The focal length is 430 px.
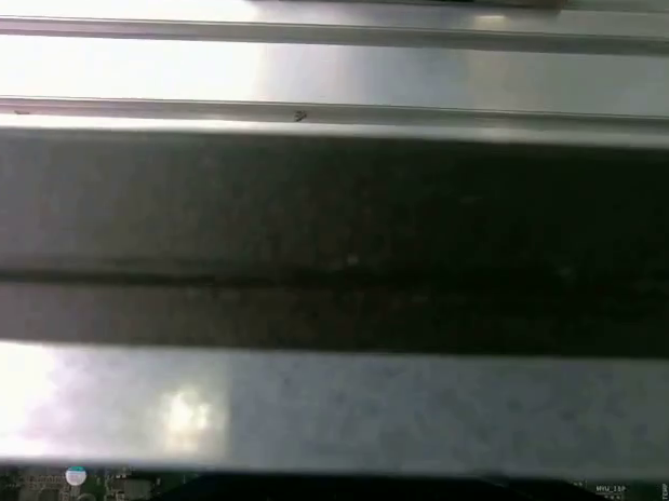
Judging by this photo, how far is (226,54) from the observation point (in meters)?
0.21

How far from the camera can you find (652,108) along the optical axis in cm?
20.4

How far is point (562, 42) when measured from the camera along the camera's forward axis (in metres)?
0.21

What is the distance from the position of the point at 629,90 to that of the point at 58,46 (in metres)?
0.28

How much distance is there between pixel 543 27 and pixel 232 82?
0.15m

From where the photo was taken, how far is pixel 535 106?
205mm

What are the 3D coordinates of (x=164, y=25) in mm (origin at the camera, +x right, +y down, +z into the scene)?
(-82, -109, 207)

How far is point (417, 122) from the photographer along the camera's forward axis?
8.10 inches

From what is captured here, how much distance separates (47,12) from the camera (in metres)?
0.20

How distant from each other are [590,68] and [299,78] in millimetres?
141

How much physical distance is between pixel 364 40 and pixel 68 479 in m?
0.23

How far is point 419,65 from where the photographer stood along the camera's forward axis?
207mm

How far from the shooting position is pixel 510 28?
0.684 feet

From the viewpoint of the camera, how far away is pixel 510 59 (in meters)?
0.21

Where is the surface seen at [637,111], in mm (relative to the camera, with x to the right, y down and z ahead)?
(145, -66, 204)

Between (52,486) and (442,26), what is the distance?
0.26 m

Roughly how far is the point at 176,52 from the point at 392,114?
0.356 ft

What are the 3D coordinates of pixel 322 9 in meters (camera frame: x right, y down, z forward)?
(-0.006, -0.117, 0.208)
